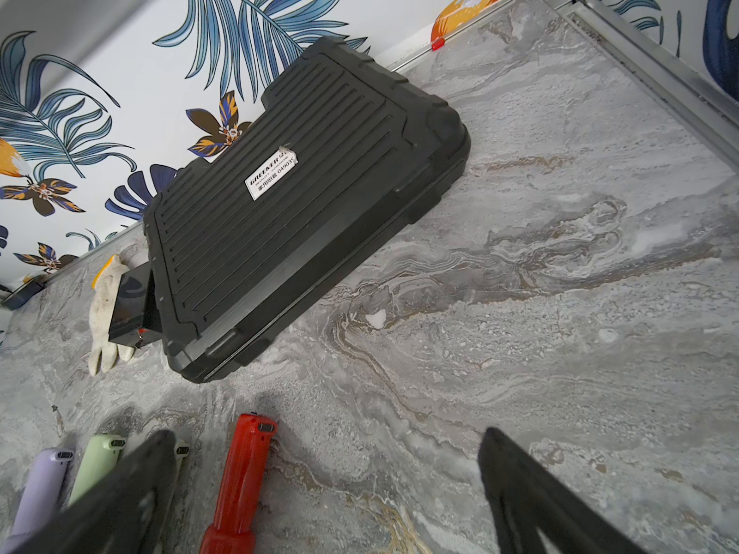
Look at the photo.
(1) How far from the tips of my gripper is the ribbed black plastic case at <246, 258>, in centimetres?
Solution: 24.6 cm from the fingertips.
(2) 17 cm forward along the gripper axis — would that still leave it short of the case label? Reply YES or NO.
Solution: YES
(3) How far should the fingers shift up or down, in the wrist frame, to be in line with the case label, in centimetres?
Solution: Looks like 3.0 cm up.
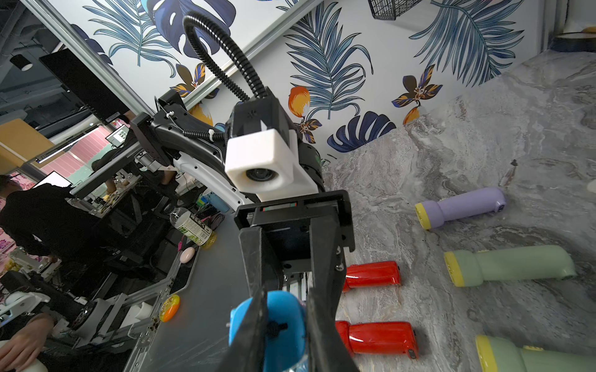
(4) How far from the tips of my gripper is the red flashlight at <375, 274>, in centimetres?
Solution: 30.8 cm from the fingertips.
